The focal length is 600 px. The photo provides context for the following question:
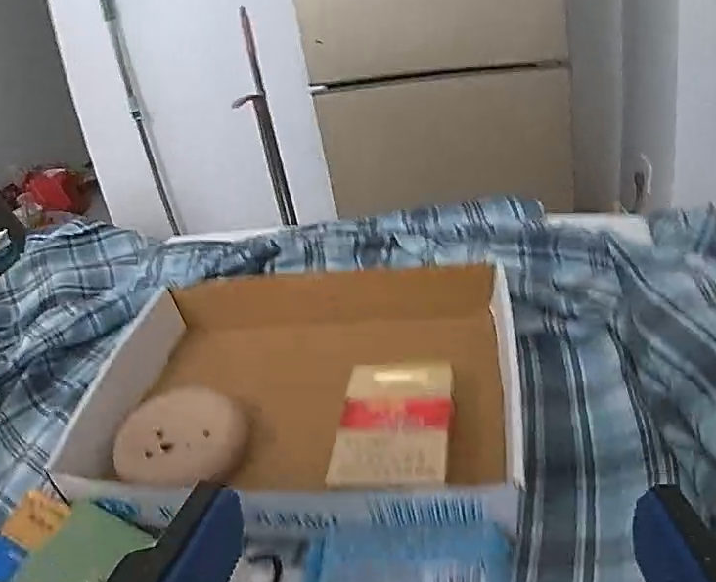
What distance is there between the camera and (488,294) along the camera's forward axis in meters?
0.388

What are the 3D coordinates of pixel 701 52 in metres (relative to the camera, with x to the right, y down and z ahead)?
(0.716, -0.530, 1.064)

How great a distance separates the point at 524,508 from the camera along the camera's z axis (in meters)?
0.263

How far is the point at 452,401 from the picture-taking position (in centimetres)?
30.6

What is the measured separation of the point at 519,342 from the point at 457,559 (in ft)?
0.581

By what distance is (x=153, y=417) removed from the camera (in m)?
0.337

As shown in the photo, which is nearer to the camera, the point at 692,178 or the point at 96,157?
the point at 692,178

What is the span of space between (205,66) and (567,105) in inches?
42.47

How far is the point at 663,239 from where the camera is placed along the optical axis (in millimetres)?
433

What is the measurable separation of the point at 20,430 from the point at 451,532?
316mm

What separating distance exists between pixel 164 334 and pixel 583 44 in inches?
60.04

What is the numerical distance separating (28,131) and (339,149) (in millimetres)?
2602

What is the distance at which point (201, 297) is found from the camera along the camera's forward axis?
425mm

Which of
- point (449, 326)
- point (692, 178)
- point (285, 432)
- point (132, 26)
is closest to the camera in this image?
point (285, 432)

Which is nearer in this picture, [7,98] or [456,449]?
[456,449]

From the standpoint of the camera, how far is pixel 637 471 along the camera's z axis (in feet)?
0.857

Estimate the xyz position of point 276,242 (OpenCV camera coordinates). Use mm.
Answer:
(-70, -42, 508)

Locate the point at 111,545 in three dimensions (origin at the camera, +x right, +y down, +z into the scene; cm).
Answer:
(-12.6, 12.2, 26.1)

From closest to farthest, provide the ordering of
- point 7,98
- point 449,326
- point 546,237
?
1. point 449,326
2. point 546,237
3. point 7,98

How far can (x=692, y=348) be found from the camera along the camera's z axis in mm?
271

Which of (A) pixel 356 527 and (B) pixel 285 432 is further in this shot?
(B) pixel 285 432

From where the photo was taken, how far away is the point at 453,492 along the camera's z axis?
0.234 meters

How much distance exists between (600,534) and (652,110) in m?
1.353
